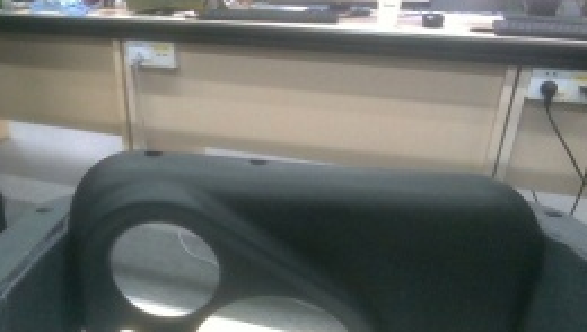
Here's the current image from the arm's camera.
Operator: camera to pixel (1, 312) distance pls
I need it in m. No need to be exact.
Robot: Approximately 0.06 m.
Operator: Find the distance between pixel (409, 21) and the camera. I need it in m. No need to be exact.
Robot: Approximately 1.49 m.
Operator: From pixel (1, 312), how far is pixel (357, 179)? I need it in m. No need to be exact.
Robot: Approximately 0.06 m.
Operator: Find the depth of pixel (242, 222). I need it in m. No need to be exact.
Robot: Approximately 0.08 m.
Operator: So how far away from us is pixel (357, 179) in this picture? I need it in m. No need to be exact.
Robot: Approximately 0.08 m.
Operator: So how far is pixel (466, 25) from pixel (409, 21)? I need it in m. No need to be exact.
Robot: Approximately 0.15 m.
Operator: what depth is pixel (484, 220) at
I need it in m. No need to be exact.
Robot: Approximately 0.08 m.
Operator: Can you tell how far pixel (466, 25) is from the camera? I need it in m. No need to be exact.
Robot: Approximately 1.46 m.
